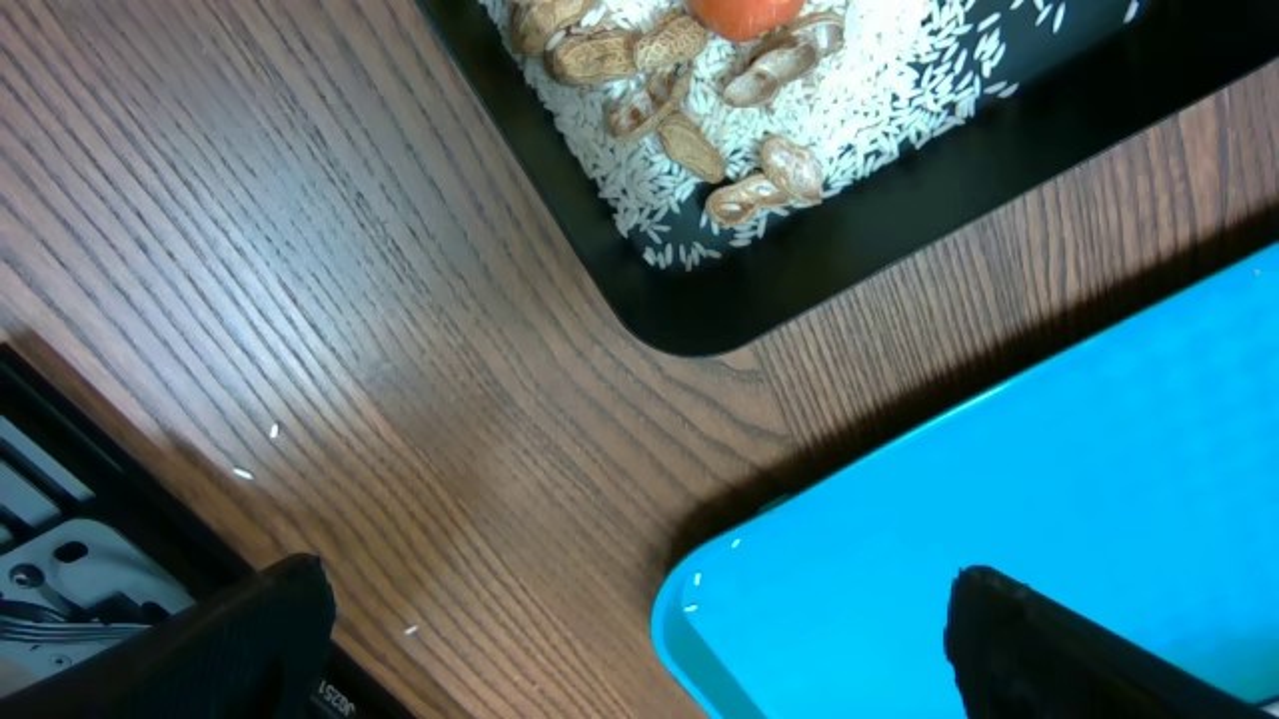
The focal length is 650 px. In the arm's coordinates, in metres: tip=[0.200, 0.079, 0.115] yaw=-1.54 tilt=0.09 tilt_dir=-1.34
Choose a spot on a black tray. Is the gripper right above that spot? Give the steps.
Black tray: pixel (1112, 78)
Where the gripper would land: (605, 304)
Error right in the picture ≈ 0.135 m
Error up in the picture ≈ 0.068 m
Picture right, in the arm's axes = (cos(yaw), sin(yaw)) = (cos(-1.54), sin(-1.54)) = (0.031, -1.000)
Picture up, in the arm's axes = (-sin(yaw), cos(yaw)) = (1.000, 0.031)
Move = error right × picture right + error up × picture up = 0.135 × (0.031, -1.000) + 0.068 × (1.000, 0.031) = (0.072, -0.133) m
New position = tip + move = (0.200, 0.079) + (0.072, -0.133) = (0.272, -0.054) m
Length of the move = √(0.072² + (-0.133)²) = 0.151 m
Lined up (within 0.02 m)? 0.151 ≥ 0.02, so no
